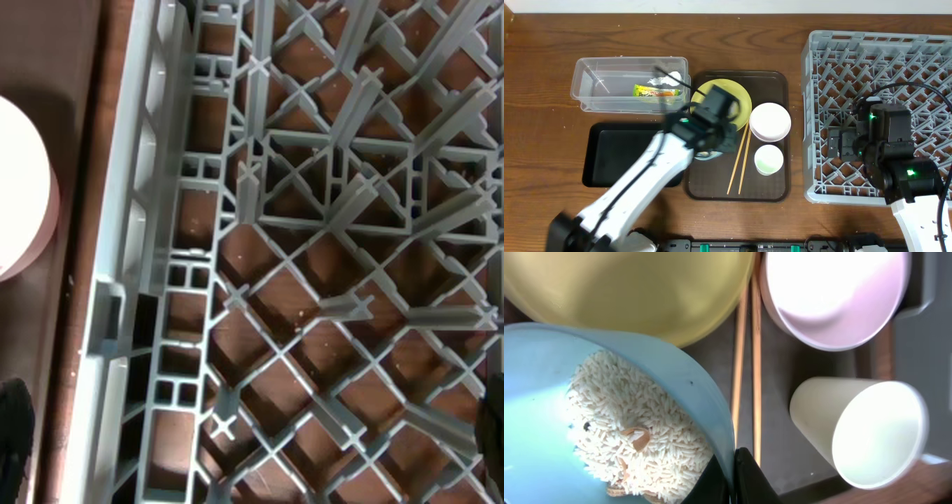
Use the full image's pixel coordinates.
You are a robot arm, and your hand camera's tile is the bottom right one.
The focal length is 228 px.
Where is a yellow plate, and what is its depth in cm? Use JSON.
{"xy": [630, 287], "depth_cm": 18.3}
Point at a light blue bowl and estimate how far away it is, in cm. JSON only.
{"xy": [536, 385], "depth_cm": 11.2}
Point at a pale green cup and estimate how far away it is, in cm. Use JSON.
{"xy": [861, 430], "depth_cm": 16.9}
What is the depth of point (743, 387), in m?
0.218
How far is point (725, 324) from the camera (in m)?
0.205
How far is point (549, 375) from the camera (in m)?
0.114
